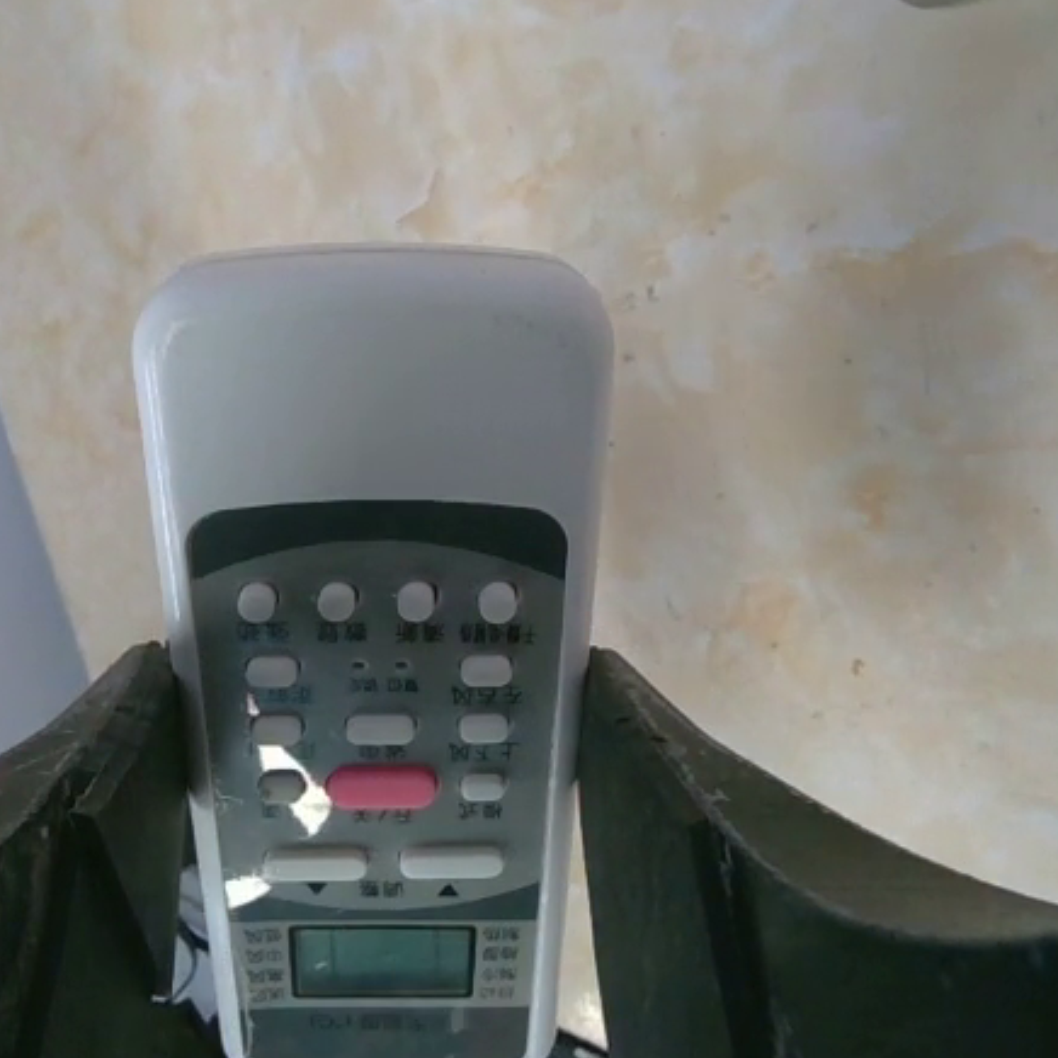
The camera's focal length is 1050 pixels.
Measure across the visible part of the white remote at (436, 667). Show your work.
Physical size ≈ 5.0 cm
Edges: (175, 667), (583, 667)
Size in pixels = 583 - 175 = 408 px
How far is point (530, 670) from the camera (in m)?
0.131
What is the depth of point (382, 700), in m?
0.133
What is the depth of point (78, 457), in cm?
60.1
